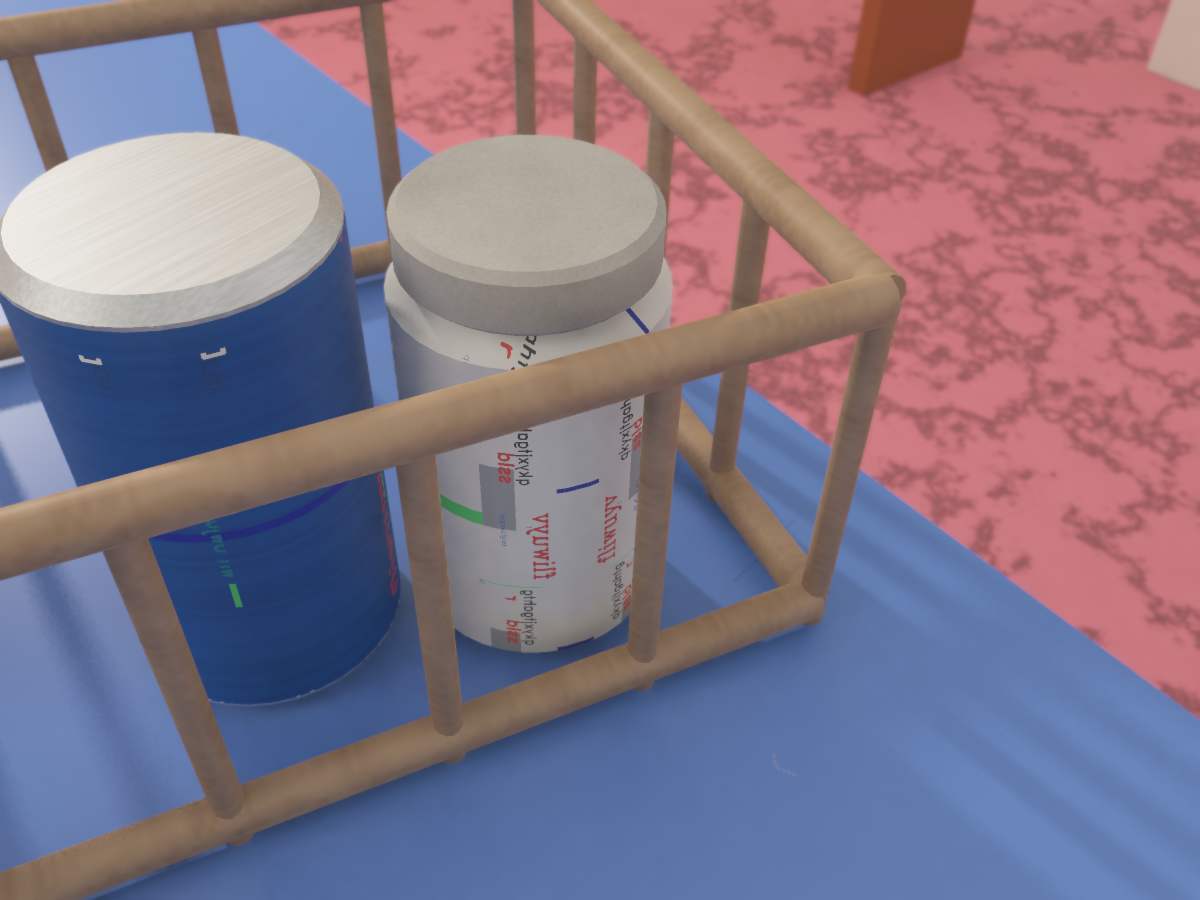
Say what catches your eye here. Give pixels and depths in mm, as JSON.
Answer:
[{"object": "jar", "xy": [513, 298], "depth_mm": 212}]

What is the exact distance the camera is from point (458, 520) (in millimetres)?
256

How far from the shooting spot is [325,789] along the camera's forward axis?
0.819ft

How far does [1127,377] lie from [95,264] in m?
1.659

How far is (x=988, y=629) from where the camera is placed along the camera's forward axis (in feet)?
0.982

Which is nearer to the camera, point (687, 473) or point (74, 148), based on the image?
point (687, 473)

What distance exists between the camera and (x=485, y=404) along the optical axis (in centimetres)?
19.7

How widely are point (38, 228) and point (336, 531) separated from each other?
0.085 m

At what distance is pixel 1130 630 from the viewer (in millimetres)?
1289

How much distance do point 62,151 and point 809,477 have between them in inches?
9.53

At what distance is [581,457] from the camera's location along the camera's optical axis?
240mm

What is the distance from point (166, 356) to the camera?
19.9 centimetres

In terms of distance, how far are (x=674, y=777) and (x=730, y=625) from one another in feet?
0.133

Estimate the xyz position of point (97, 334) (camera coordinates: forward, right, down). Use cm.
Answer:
(19.5, -8.7, -2.0)

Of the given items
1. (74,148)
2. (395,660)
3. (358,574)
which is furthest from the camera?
(74,148)

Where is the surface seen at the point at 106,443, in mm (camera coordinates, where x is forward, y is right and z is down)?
(214, -94, -1)

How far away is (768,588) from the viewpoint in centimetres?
30.8

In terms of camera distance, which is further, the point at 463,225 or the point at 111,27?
the point at 111,27
